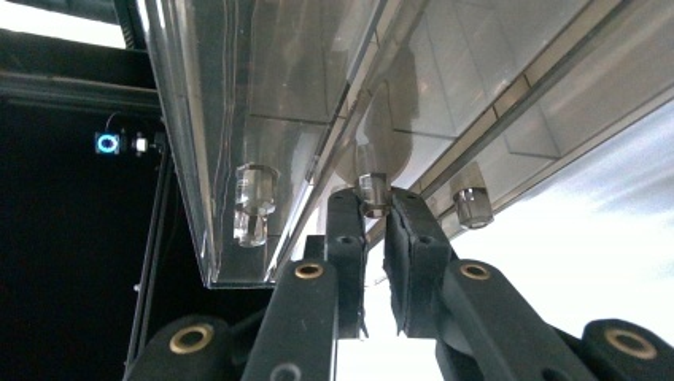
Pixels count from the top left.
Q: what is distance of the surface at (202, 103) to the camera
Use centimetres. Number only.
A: 6.1
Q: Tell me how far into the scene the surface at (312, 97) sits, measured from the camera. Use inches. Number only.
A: 2.4
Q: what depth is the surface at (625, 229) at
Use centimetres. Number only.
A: 8.3
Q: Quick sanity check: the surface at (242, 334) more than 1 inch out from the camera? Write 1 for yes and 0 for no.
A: 1
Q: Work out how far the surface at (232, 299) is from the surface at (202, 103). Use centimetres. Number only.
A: 104.0
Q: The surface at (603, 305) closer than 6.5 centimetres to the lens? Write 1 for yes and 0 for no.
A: 0
